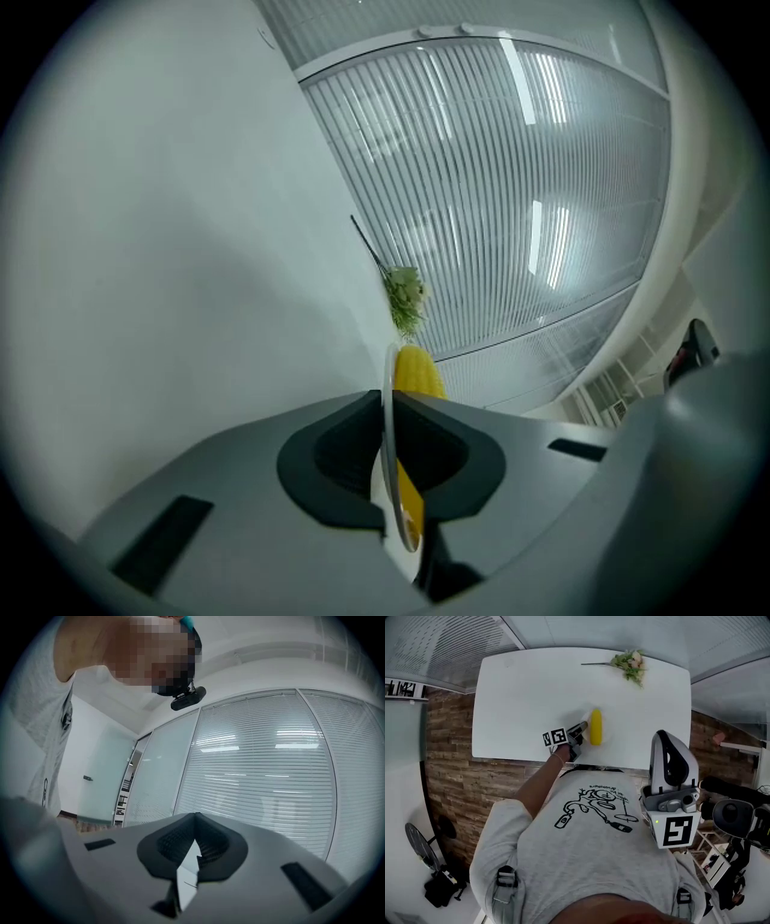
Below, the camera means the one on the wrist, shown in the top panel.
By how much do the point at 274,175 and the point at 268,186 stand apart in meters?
0.018

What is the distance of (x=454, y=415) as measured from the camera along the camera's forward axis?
0.218ft

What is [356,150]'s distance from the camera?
0.320 metres

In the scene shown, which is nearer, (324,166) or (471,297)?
(324,166)

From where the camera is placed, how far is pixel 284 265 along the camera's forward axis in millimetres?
100

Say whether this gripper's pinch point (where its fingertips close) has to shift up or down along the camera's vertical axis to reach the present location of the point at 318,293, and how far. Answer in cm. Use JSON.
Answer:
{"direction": "up", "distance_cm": 6.3}

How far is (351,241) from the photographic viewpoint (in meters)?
0.262

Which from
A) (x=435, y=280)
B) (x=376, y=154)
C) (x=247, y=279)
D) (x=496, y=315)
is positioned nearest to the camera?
(x=247, y=279)

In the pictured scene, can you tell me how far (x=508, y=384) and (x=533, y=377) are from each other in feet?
0.787

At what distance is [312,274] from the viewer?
0.132 metres

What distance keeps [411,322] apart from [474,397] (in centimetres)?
115.6

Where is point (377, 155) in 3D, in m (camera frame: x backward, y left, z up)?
(-0.330, 0.020, 0.332)

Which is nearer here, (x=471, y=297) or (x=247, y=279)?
(x=247, y=279)

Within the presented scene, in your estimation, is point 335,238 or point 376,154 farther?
point 376,154

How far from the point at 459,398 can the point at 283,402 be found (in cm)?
137.0

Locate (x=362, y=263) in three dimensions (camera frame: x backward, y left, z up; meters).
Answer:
(-0.291, 0.038, 0.070)

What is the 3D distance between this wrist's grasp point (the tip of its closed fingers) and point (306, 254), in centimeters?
11.8

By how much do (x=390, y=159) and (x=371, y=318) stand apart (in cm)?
35.5

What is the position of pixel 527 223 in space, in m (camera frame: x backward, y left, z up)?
(-0.428, -0.418, 0.248)

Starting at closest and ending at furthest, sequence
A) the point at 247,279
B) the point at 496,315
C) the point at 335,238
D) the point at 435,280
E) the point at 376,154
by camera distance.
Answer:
the point at 247,279 → the point at 335,238 → the point at 376,154 → the point at 435,280 → the point at 496,315

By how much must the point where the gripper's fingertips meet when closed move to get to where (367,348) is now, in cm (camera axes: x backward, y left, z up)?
(-8.7, 2.9, 0.7)

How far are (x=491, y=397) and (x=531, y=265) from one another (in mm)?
1180

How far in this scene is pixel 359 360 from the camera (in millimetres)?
166

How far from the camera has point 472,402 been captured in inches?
49.20

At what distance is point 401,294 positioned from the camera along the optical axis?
41.4cm

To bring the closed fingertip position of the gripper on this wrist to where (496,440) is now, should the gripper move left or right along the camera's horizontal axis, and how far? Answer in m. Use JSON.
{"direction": "right", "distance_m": 0.029}

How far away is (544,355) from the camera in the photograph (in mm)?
919
